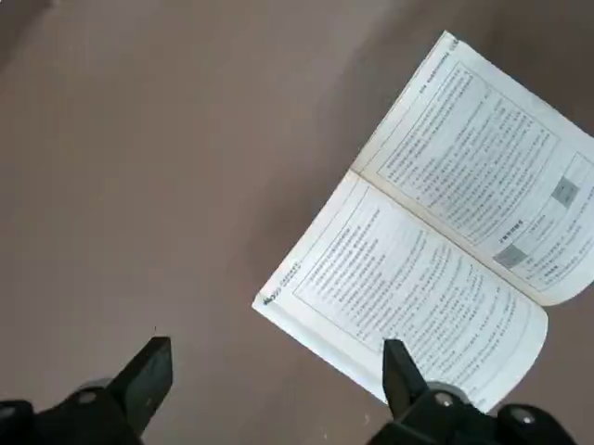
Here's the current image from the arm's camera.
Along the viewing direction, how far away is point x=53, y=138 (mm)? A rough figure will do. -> 341
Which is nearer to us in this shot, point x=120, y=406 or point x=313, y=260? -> point x=120, y=406
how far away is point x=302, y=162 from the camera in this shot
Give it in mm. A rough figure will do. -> 351
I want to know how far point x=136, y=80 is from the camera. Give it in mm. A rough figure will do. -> 344
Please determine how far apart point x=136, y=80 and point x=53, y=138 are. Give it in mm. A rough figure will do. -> 97
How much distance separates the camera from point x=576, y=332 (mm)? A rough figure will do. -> 363
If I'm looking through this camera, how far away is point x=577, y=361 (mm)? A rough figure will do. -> 364
